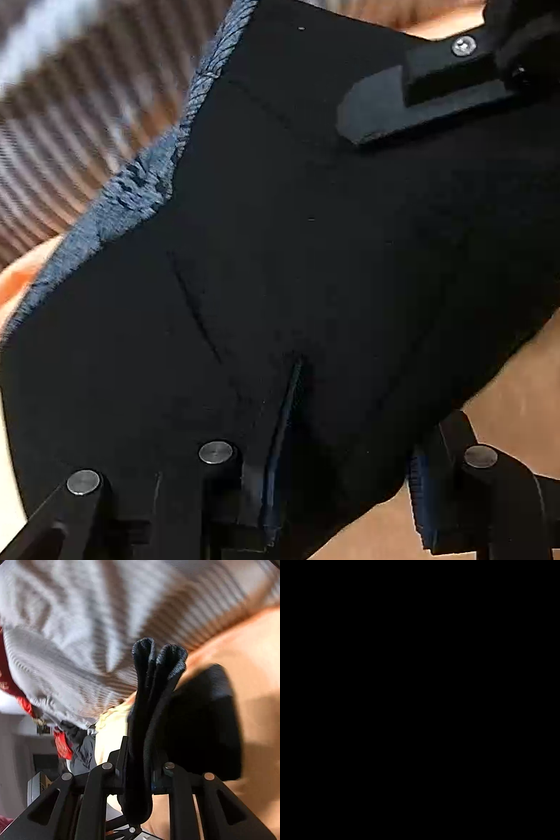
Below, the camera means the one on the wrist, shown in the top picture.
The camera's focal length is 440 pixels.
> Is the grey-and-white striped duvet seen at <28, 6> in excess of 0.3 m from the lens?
no
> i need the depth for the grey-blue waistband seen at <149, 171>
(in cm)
19.7 cm
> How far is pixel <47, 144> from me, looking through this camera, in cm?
23.6 cm
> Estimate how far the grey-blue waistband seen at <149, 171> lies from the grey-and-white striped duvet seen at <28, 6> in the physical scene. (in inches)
4.6 in
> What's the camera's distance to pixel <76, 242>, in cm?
20.8 cm
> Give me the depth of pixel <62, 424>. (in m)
0.175 m
